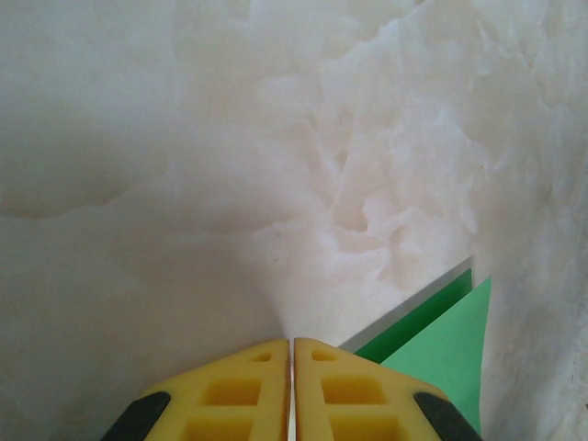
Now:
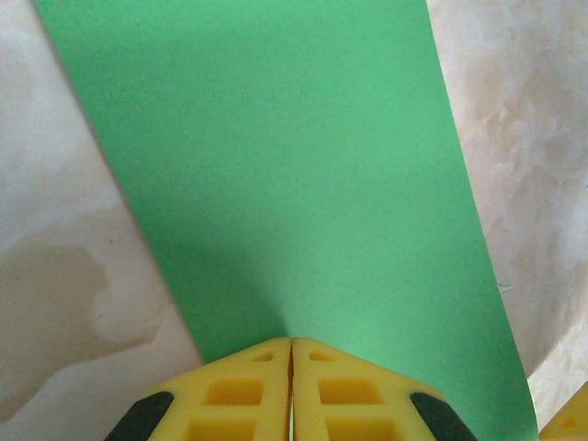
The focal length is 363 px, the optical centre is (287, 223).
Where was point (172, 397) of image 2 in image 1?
on the gripper
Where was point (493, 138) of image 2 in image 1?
[504, 366]
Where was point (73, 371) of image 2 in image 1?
out of view
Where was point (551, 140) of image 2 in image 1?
[538, 351]
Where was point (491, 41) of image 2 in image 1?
[508, 304]
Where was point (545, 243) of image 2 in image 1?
[531, 426]
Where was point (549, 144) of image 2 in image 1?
[537, 354]
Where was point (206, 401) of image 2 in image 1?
on the gripper
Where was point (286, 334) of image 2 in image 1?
moved
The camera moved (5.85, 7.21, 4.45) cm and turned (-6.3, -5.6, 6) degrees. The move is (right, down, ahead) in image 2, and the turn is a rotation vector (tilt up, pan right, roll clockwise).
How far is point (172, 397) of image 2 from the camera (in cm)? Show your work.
In image 1: it moves with the camera, so can't triangulate
Depth ≈ 6.3 cm
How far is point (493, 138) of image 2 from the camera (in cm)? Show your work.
In image 1: (504, 366)
Lens distortion: small
Corrected for the turn = (504, 366) rotated by (6.3, 5.6, -6) degrees = (559, 304)
Shift in y = 304 − 138 = 166 px
Pixels from centre = 304 − 223 = 81 px
Depth = (focal length × move down − pixels from centre × move ahead) / shift = (363 × 7.21 − 81 × 4.45) / 166 = (2617.23 − 360.45) / 166 = 2256.78 / 166 = 13.6 cm
